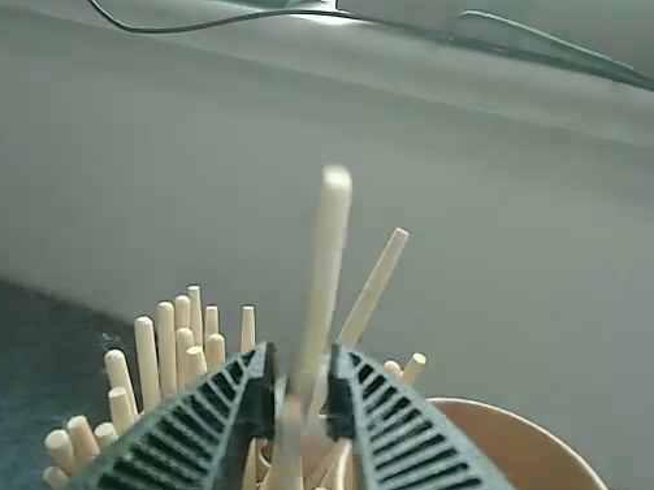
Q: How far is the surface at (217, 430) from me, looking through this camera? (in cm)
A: around 10.0 centimeters
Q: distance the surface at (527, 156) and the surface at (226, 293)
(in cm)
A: around 24.0 centimeters
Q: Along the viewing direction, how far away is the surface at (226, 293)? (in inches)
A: around 17.8 inches
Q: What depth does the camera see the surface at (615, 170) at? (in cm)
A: around 32.5 centimeters
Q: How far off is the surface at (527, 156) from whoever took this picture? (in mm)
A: around 338 millimeters
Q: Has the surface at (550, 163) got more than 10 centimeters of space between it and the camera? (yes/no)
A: yes
